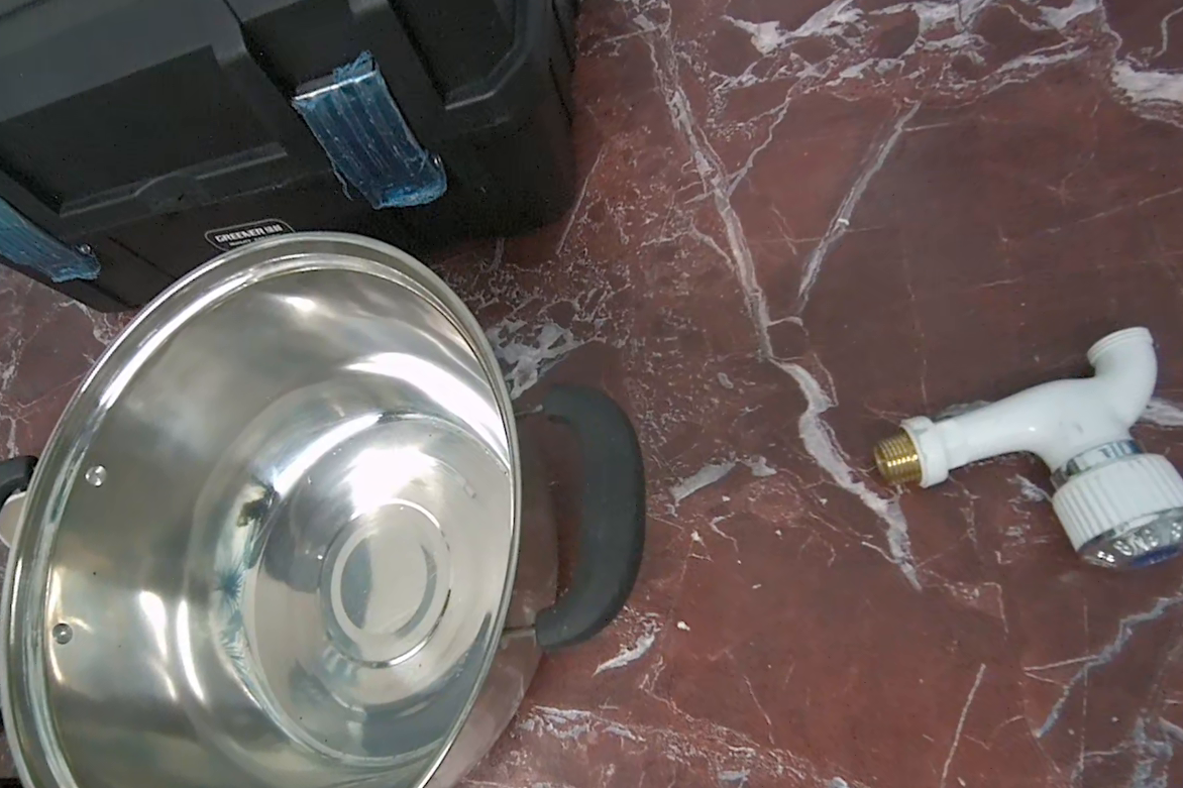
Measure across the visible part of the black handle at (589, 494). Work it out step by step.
Physical size ≈ 7.7 cm
Edge pixels: (589, 387), (590, 638)
Size in the image = √((590 − 589)² + (638 − 387)²) = 251 px
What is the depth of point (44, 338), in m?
0.564
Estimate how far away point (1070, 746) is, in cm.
25.7
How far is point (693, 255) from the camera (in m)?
0.370
